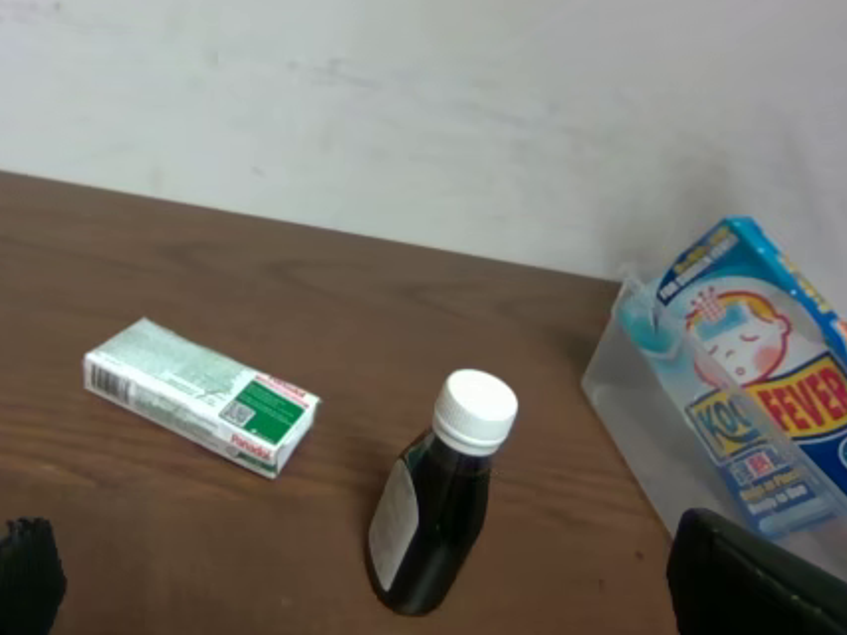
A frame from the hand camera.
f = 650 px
To shove the white-and-green box located at x=237, y=409 toward the middle of the image, which side of it do you press on, right or left?
=> left
If you slide a sheet of paper up over the printed photo from its bottom edge, which of the bottle located at x=431, y=508 or the white cap located at x=475, y=409 gets hidden first?
=> the bottle
If fog creeps into the image from the top edge, which of the white cap located at x=475, y=409 or the bottle located at x=431, y=508 is swallowed first?
=> the white cap
